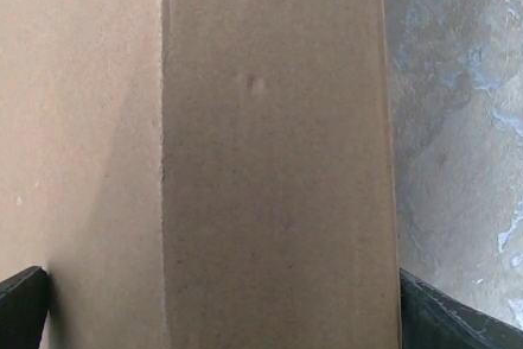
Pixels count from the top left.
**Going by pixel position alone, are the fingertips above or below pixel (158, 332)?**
above

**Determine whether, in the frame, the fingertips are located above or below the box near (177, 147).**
below

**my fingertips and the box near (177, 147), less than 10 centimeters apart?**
yes

